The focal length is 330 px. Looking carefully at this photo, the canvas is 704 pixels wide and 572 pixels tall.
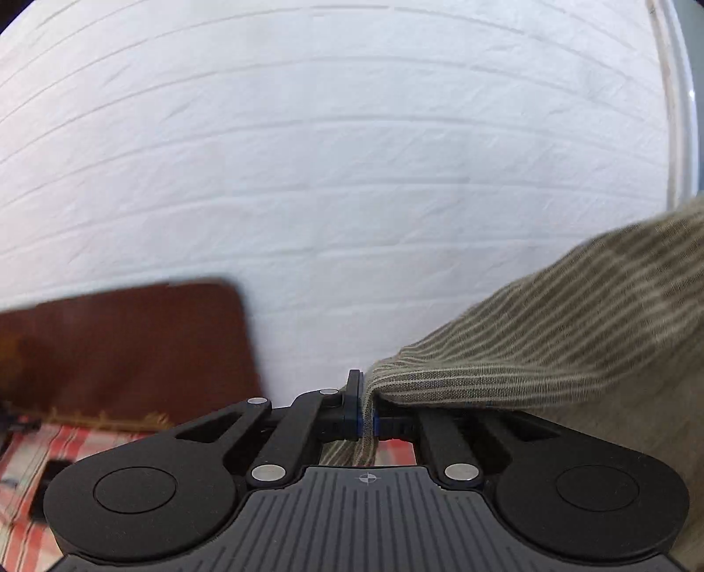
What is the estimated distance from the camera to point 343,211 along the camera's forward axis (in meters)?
0.37

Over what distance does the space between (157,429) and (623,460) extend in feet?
1.87

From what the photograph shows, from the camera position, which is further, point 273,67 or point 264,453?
point 273,67

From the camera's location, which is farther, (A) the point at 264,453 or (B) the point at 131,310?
(B) the point at 131,310

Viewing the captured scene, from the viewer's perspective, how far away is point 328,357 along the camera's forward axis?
0.44 m

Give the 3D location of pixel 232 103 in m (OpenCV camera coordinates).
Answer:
(-0.149, -0.218, 0.300)

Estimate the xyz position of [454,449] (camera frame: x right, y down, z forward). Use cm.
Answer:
(2.1, 3.5, 6.8)

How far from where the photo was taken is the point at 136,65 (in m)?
0.25

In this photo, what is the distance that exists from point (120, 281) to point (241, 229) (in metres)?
0.19

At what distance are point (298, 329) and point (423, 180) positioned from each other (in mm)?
242

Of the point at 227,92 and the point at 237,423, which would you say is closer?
the point at 237,423

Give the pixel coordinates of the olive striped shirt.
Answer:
(550,343)

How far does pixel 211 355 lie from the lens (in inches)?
15.49

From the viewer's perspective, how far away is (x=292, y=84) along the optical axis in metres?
0.30

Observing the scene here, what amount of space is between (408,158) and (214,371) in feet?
1.20

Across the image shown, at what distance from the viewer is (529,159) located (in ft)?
1.25

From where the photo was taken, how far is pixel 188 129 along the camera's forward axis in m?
0.30

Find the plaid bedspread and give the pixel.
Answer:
[18, 445]

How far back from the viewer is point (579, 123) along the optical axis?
0.37m
